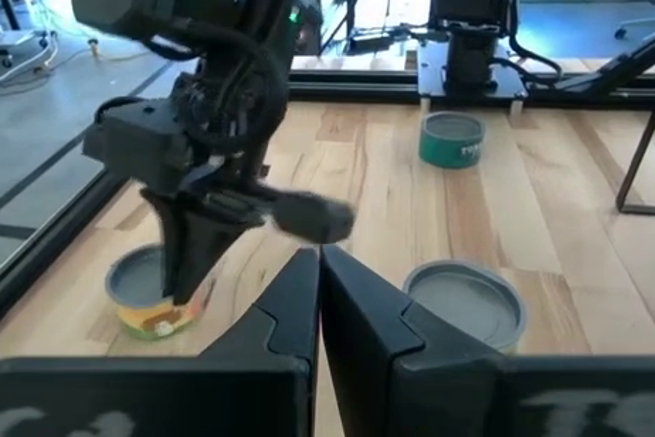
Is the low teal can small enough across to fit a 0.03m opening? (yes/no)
No
